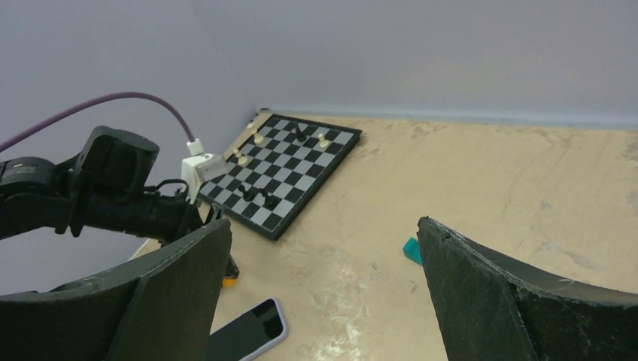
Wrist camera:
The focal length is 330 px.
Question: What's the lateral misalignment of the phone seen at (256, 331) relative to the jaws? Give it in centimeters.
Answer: 10.6 centimeters left.

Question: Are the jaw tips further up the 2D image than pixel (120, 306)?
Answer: Yes.

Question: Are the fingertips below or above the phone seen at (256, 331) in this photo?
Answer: Above.

